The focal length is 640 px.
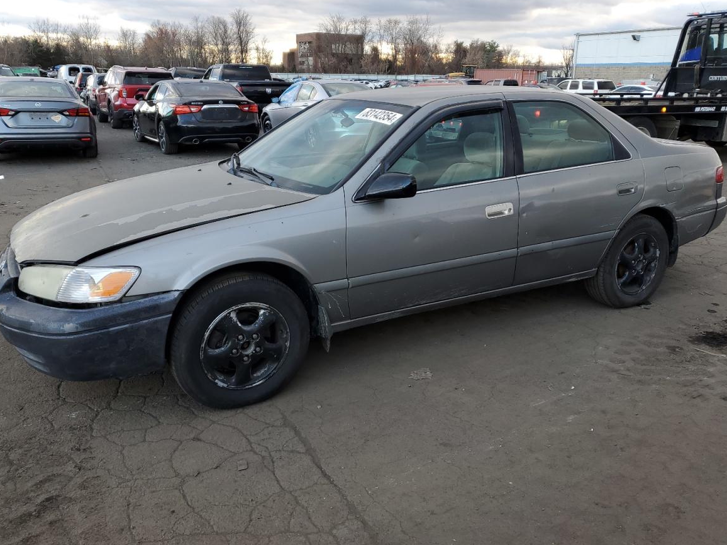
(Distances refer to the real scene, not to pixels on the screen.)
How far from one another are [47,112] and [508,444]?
10.7m

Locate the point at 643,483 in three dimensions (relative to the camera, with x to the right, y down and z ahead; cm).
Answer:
(126, 95, 288)

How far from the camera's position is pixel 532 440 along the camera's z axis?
10.5 ft

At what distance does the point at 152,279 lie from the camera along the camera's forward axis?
3.08 m

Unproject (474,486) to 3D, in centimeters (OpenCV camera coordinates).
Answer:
(50, 96, 285)

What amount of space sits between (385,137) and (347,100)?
866 mm

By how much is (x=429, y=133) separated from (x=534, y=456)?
1.95 meters

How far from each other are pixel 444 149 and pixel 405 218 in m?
0.58

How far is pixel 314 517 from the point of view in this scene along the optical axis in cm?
264

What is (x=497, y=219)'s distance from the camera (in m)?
4.00

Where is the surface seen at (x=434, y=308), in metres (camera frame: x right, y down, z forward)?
(0.45, 0.23, 4.02)

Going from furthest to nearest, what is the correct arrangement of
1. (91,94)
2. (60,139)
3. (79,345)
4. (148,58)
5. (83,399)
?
1. (148,58)
2. (91,94)
3. (60,139)
4. (83,399)
5. (79,345)

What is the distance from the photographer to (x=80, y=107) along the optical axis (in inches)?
453

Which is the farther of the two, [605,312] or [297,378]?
[605,312]

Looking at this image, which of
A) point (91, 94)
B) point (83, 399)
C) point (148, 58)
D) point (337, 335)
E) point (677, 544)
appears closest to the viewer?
point (677, 544)

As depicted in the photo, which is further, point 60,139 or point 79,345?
point 60,139

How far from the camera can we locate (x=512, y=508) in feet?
8.89

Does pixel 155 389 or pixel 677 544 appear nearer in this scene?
pixel 677 544

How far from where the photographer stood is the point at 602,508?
8.89 ft

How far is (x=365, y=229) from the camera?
358 centimetres

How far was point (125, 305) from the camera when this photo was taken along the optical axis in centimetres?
305

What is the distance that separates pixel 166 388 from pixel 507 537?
2.11 meters

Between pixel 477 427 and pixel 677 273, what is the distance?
3463 mm
